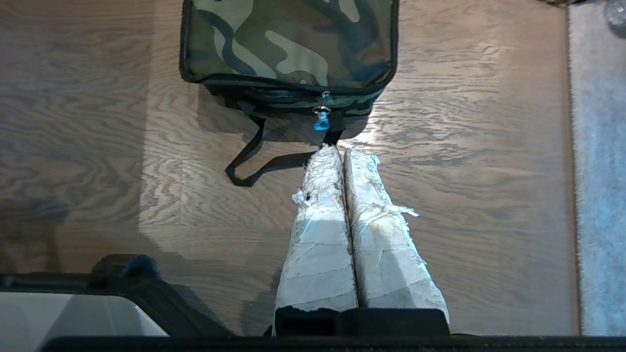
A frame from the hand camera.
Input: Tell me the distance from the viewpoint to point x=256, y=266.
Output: 60.1 cm
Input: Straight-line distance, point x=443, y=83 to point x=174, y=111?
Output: 53.2 cm
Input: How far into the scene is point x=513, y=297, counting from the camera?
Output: 58.9 cm
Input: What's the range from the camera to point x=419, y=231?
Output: 59.9 cm
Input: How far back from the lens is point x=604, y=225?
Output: 60.5 cm
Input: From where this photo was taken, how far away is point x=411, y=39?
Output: 62.6 cm
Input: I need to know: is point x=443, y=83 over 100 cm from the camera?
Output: No
